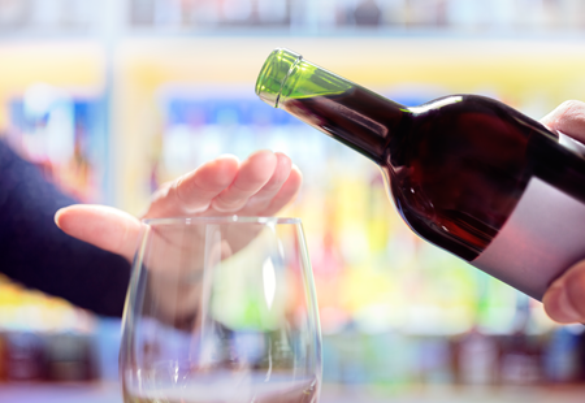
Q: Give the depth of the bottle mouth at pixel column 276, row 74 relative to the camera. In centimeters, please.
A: 42.2cm.
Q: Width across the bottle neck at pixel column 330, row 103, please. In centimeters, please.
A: 2.7cm.
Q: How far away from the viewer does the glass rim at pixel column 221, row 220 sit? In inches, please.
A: 13.6in.
